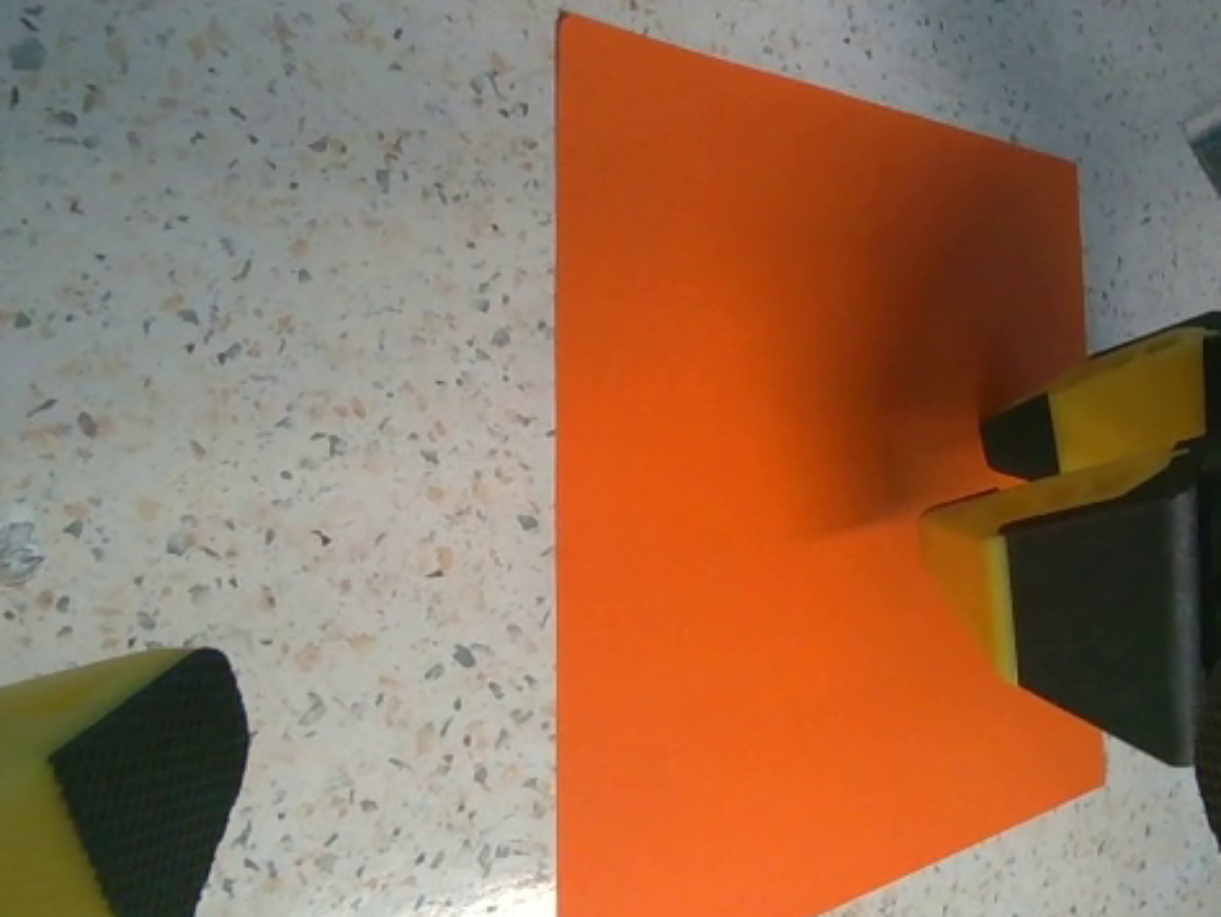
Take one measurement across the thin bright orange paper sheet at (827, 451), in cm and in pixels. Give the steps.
Real size: about 19.4 cm
Edges: (825, 94), (831, 906)
Size in pixels = sqrt((831 - 825)^2 + (906 - 94)^2) = 812 px
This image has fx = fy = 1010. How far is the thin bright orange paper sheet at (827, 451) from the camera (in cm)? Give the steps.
Distance = focal length * real size / size in pixels = 1010 * 19.4 / 812 = 24.1 cm
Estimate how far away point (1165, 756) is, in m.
0.194
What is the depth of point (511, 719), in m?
0.185
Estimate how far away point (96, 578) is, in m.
0.145
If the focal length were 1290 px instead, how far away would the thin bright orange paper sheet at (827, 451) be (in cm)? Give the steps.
Distance = focal length * real size / size in pixels = 1290 * 19.4 / 812 = 30.8 cm
